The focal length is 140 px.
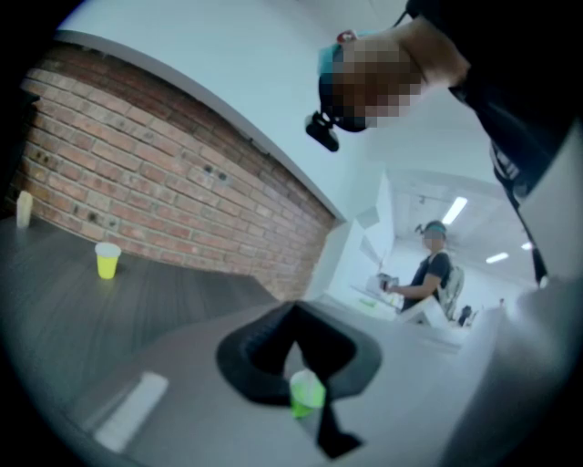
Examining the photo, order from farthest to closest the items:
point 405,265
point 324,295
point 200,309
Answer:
point 405,265 > point 324,295 > point 200,309

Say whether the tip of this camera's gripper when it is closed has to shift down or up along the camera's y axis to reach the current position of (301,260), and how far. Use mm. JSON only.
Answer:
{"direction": "down", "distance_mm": 170}

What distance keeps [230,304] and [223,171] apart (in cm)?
55.3

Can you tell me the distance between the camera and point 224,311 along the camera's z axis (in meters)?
0.379

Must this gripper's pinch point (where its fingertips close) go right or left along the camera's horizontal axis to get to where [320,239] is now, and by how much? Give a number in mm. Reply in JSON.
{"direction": "right", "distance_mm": 242}

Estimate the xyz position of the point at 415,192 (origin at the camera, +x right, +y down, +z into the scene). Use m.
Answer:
(2.747, -0.899, 2.402)

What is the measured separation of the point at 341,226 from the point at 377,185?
0.530m

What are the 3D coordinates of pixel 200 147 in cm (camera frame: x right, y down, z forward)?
(-38.2, -35.8, 45.6)

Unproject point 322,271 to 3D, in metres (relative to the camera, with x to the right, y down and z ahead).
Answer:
(0.285, 0.361, 1.254)

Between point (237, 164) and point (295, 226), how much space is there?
1.784 ft

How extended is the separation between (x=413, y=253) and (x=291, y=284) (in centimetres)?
589.4

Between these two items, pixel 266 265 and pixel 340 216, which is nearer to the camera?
pixel 266 265

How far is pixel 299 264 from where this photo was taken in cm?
109.5

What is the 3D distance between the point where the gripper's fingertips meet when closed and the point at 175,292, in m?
0.460

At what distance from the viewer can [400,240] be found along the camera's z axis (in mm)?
4909

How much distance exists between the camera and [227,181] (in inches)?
22.69

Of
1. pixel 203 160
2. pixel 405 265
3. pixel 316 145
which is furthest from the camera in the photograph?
pixel 405 265

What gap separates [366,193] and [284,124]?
98.2 cm

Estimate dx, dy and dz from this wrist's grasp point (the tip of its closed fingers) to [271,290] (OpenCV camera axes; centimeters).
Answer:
(-15.6, 35.7, 82.4)

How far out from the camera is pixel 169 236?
45.4cm

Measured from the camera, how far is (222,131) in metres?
0.492

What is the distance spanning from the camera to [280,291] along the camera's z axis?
39.35 inches

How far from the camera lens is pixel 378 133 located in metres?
1.352

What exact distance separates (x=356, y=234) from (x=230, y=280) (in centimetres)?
123.4

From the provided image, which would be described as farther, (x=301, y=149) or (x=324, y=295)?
(x=324, y=295)

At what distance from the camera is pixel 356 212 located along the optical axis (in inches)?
47.44

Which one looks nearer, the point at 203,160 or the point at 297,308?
the point at 297,308
